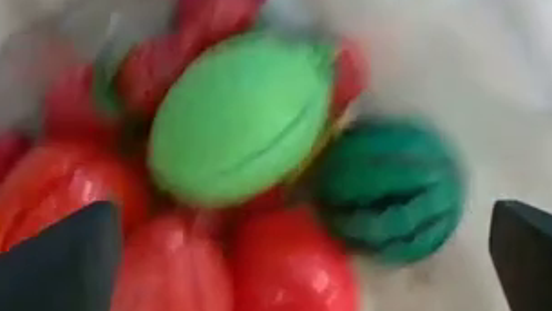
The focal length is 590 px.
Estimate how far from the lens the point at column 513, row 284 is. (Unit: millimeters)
It's about 104 mm away.

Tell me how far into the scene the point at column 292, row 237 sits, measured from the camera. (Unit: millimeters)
Approximately 223 mm.

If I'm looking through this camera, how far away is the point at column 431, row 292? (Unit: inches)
It's 11.8 in away.

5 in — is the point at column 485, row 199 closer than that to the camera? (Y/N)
N

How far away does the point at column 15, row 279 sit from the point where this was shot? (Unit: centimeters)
Its depth is about 7.3 cm.

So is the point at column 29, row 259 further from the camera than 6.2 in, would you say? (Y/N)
N

